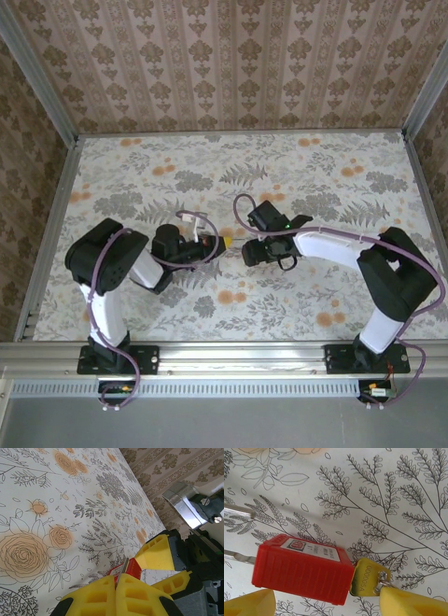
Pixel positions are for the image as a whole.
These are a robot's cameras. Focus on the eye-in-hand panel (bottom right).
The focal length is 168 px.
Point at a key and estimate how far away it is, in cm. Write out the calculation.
Pixel: (364, 577)
Opposite edges: (373, 560), (373, 595)
Span in pixels = 595 − 560 = 35 px
Actual span ≈ 2.3 cm
Distance from the camera = focal length × actual span / span in pixels = 168 × 2.3 / 35 = 11.0 cm
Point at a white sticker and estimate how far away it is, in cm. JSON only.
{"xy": [301, 546], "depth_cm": 9.2}
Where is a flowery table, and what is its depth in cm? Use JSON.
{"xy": [410, 493], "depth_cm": 10.2}
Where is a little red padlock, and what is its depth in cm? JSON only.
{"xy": [300, 569], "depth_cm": 7.4}
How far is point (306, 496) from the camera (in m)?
0.114
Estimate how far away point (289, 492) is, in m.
0.115
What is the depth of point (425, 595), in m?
0.107
